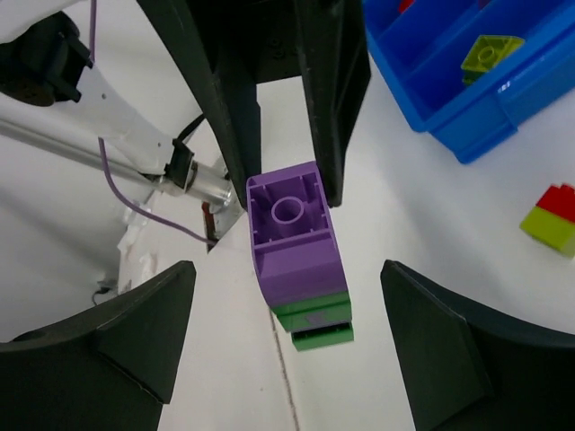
Would a small leftward shift of the gripper, as seen by the wrist camera, take it away from or toward the red lego at (558, 201)?
away from

Would pulling the red lego at (558, 201) to the right bring it closer to the centre of the photo?
no

Splitting the photo down the middle, which half would be wrong to throw away if the blue tray at (420, 47) is needed, right or left?
right

If a depth map placed the red lego at (558, 201) at the distance where the green brick at (338, 334) really is, would the mapped distance for the red lego at (558, 201) be too low or too high?
too low

A time-of-flight sensor at the camera times light round trips. Which gives the longer round trip: the red lego at (558, 201) or the purple brick at (294, 246)?
the red lego

